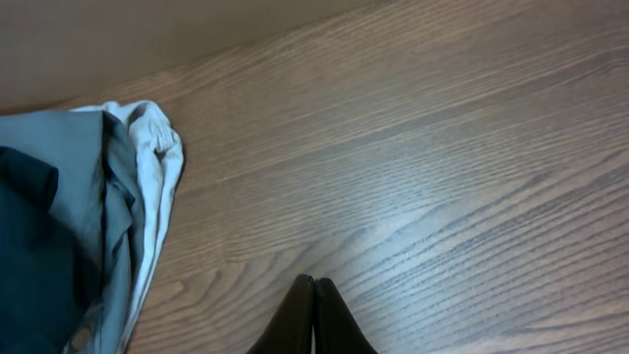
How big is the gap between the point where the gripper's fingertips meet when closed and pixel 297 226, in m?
0.225

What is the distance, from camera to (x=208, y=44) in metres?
0.376

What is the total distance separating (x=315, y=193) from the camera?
32.6 cm

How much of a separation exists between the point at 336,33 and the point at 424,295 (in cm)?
30.3

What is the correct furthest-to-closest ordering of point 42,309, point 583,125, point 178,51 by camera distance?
point 178,51
point 583,125
point 42,309

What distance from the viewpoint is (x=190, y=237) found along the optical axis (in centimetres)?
32.8

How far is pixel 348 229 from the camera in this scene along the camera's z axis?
1.023ft

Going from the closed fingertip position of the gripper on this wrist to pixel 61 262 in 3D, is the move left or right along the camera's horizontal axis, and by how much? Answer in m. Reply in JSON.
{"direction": "left", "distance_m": 0.177}

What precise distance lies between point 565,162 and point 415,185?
14.6 cm

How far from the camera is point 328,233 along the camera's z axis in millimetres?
313

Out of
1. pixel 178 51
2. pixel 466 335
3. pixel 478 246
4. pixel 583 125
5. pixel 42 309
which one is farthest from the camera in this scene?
pixel 178 51

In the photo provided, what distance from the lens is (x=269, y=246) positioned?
1.037ft

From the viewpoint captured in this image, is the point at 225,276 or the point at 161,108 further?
the point at 161,108

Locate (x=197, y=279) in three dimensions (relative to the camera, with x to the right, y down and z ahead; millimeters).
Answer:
(-117, 100, 314)

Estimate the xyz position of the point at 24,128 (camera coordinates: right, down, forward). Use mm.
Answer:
(-259, -44, 280)

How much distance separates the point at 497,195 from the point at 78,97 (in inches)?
19.34

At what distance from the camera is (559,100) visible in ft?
1.068

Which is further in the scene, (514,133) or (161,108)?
(161,108)

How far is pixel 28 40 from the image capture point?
301 millimetres

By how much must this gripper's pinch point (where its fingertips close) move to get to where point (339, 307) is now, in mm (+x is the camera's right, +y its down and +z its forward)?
(6, -4, -23)

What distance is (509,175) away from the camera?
30.9 centimetres

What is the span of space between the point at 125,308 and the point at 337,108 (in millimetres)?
283

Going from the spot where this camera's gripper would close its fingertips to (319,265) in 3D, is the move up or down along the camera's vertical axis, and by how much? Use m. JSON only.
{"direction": "down", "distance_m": 0.050}

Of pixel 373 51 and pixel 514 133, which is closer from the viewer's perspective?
pixel 514 133

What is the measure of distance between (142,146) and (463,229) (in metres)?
0.328

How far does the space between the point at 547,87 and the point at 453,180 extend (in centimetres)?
14.6

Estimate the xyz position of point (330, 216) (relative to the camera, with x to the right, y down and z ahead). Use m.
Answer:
(0.015, 0.038, 0.318)
